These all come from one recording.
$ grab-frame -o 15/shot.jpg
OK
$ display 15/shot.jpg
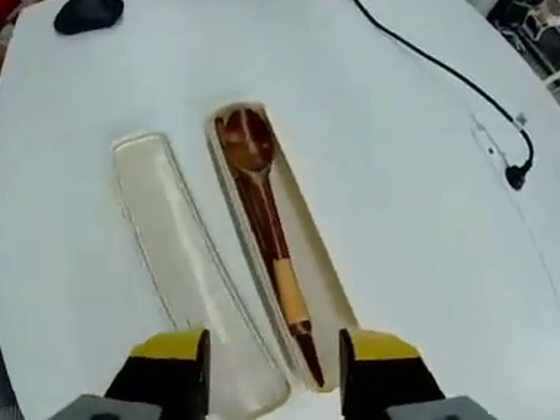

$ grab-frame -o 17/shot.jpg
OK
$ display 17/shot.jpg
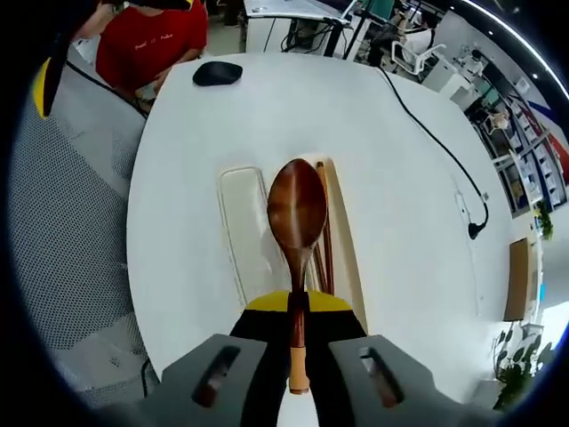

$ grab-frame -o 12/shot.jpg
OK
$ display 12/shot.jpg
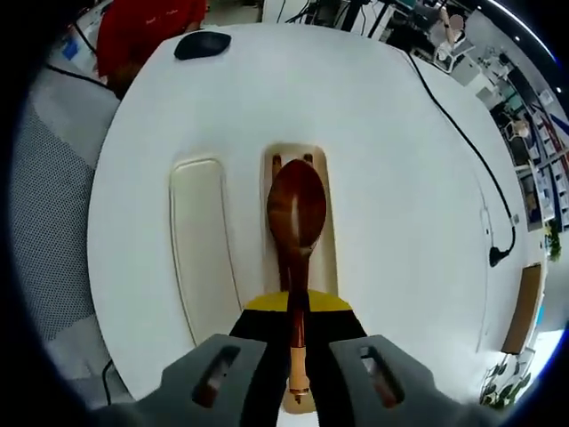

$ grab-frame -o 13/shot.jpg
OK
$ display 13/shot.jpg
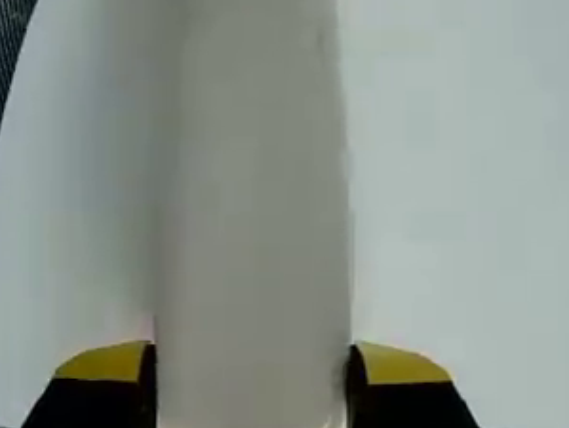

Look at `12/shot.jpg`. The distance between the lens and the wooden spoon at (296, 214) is 12 centimetres.
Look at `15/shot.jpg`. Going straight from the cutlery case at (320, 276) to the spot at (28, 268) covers 23 centimetres.
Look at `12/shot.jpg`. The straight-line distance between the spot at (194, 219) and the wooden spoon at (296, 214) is 9 centimetres.
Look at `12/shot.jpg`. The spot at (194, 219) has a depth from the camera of 14 centimetres.
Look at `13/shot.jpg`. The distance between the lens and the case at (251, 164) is 11 centimetres.
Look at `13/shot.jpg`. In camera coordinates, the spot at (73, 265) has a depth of 13 centimetres.
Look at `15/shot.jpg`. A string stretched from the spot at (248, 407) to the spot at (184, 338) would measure 12 centimetres.
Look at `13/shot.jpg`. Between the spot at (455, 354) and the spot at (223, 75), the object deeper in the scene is the spot at (455, 354).
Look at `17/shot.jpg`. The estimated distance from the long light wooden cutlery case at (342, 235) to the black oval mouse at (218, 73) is 35 centimetres.
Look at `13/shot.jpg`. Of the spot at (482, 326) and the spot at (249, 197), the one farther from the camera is the spot at (482, 326).
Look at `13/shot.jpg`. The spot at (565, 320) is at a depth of 15 centimetres.
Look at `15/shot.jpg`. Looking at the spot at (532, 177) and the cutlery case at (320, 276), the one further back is the spot at (532, 177).
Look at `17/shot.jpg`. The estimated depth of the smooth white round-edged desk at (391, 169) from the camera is 27 centimetres.
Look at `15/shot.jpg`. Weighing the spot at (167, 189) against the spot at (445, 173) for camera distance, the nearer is the spot at (167, 189).
